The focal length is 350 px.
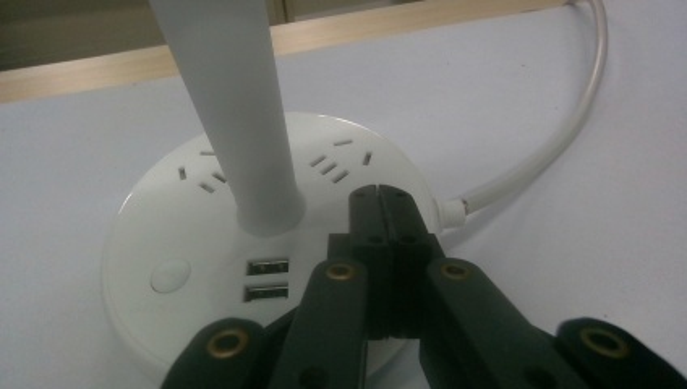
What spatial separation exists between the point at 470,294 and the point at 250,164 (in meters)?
0.064

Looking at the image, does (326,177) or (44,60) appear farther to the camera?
(44,60)

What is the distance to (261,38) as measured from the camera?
0.247 ft

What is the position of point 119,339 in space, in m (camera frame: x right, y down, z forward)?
(-0.062, 0.041, 0.097)

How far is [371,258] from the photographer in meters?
0.077

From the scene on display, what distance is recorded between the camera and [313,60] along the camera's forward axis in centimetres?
24.3

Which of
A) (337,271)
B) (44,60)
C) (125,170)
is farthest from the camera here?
(44,60)

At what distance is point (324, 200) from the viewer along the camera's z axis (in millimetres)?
125

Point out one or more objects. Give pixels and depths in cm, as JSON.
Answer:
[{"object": "round button", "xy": [169, 276], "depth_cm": 10.8}]

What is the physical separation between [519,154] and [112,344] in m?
0.195

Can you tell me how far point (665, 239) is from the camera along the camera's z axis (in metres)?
0.144

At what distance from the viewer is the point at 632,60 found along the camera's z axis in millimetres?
234

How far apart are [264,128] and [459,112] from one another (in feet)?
0.476

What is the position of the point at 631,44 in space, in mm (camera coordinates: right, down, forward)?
(206, -106, 248)

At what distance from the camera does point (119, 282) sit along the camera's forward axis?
10.7 centimetres

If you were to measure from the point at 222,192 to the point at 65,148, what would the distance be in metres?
0.129

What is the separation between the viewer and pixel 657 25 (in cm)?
26.5

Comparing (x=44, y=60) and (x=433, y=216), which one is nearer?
(x=433, y=216)
